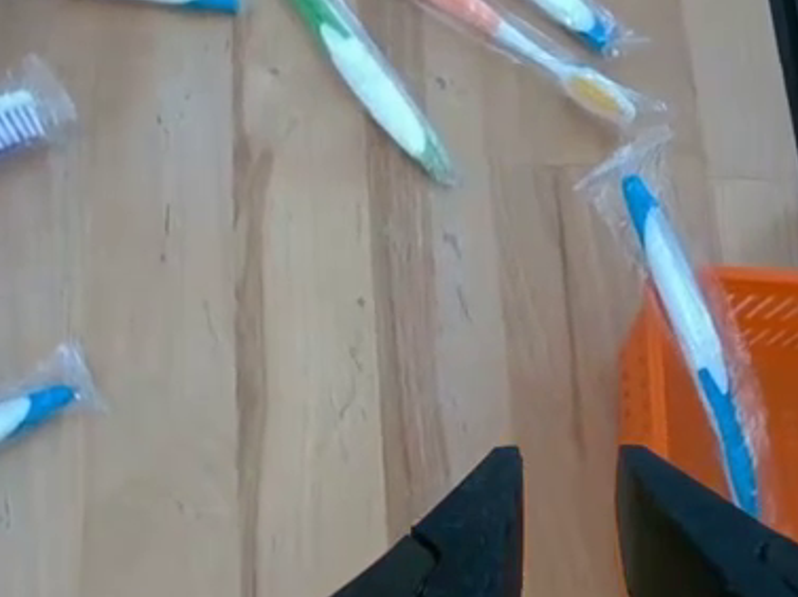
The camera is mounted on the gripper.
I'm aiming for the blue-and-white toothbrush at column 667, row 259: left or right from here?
right
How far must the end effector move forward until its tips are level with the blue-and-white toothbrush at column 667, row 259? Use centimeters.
9.4
